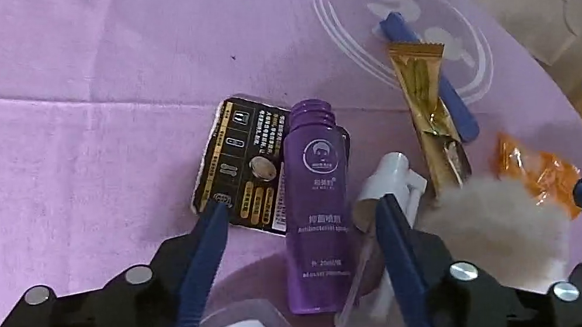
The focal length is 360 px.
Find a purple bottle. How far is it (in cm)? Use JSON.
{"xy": [321, 251], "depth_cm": 11.6}
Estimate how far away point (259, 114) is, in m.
0.164
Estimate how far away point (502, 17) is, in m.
1.008
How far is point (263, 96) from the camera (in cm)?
17.5
